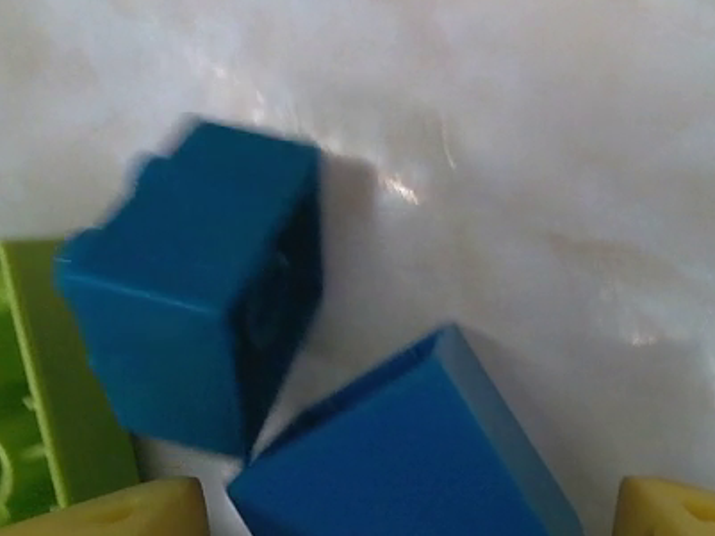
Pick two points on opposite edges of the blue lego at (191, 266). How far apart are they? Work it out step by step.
Actual span ≈ 4.2 cm
Opposite edges: (152, 437), (224, 126)
Apparent span = sqrt((224 - 152)^2 + (437 - 126)^2) = 319 px
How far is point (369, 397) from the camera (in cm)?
8.4
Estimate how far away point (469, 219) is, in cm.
11.2
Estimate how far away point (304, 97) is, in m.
0.12
